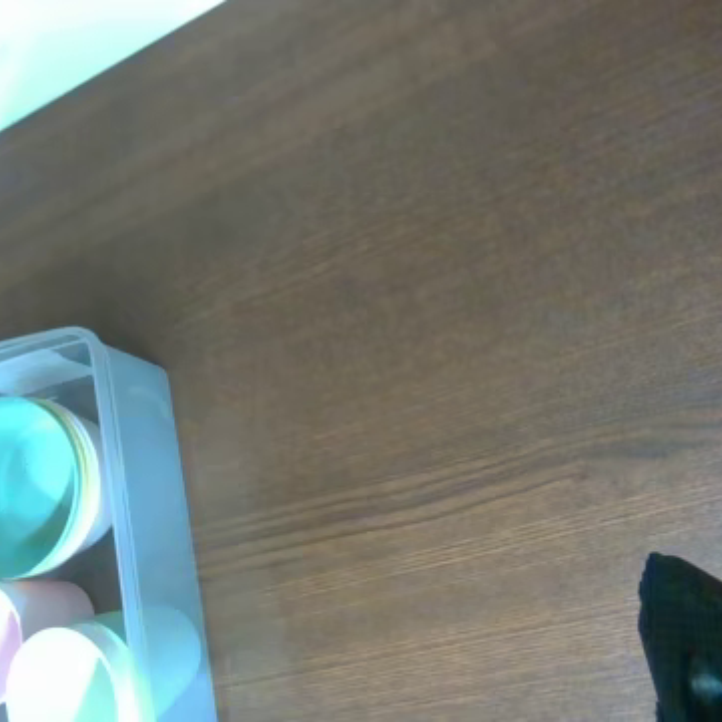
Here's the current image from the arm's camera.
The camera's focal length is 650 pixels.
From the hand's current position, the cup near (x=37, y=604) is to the left.
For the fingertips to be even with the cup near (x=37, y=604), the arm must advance 22.9 centimetres.
